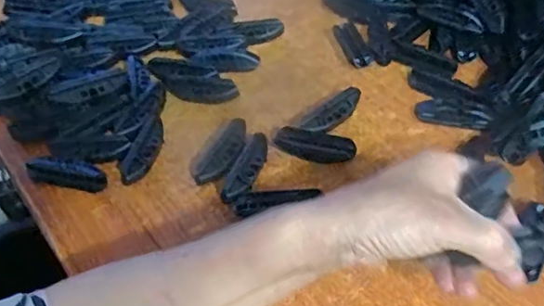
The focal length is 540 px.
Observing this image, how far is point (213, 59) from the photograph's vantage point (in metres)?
0.554

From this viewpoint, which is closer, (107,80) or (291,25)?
(107,80)

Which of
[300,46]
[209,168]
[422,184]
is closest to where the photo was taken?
[422,184]

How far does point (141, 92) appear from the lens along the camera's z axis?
526mm

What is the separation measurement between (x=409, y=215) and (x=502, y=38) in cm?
29.9

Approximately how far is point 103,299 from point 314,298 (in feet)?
0.472

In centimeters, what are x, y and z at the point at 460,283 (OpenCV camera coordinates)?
(11.9, 8.2, 33.4)

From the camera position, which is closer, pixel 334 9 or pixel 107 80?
pixel 107 80

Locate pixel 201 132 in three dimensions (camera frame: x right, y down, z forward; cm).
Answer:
(-6.5, -2.0, 51.5)

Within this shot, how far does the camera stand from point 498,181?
31.8 centimetres

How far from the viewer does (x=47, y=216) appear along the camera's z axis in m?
0.470

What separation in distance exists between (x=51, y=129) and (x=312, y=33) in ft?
0.922

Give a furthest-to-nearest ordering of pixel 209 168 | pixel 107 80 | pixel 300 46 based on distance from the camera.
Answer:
pixel 300 46 > pixel 107 80 > pixel 209 168

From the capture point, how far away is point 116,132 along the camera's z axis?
495 mm

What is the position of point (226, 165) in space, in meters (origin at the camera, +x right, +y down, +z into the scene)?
(-0.037, 0.010, 0.460)

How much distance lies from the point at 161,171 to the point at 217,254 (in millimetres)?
171

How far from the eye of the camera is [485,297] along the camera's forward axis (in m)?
0.376

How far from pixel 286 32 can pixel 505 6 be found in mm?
230

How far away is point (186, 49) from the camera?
56.3 centimetres

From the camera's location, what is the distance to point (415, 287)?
1.275ft

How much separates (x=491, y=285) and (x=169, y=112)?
1.062 ft

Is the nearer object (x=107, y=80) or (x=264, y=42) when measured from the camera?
(x=107, y=80)

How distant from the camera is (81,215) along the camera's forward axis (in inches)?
18.13
